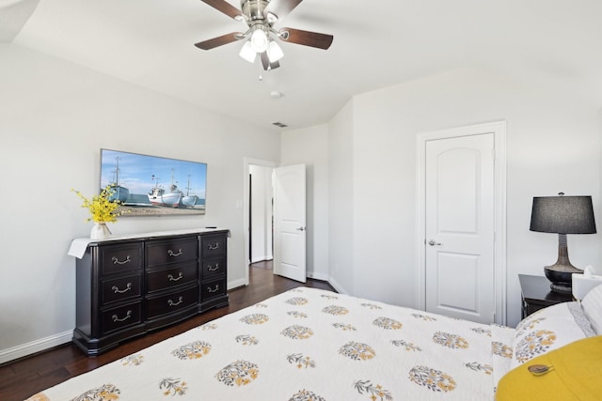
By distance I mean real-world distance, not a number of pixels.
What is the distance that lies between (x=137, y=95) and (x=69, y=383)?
2.95m

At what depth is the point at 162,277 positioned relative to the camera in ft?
9.38

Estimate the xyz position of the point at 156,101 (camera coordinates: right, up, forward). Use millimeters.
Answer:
(-1712, 1171, 3281)

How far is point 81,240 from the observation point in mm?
2484

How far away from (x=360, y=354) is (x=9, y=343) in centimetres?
289

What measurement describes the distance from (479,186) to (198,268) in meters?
3.10

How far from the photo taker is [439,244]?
2846 mm

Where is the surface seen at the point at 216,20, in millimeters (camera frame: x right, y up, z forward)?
(-613, 1316, 2016)

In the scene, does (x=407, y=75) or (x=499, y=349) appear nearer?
(x=499, y=349)

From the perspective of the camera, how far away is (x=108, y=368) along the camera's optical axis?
113 cm

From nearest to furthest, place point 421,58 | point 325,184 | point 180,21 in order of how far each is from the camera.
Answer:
point 180,21 → point 421,58 → point 325,184

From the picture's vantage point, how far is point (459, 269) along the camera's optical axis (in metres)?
2.76

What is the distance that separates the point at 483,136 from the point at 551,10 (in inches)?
45.6

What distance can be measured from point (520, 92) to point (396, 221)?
1.61 metres

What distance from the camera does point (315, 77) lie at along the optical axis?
2.94 meters

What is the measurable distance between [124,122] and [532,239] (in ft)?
13.6

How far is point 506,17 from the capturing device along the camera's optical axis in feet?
5.97

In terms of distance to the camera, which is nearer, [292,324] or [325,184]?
[292,324]

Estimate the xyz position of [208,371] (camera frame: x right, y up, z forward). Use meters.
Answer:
(-0.37, -0.69, 1.11)

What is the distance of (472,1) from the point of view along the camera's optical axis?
176 cm

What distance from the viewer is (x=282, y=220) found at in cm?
492

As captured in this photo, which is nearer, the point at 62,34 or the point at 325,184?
the point at 62,34

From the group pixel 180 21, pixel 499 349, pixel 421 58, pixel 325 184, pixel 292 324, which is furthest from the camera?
pixel 325 184
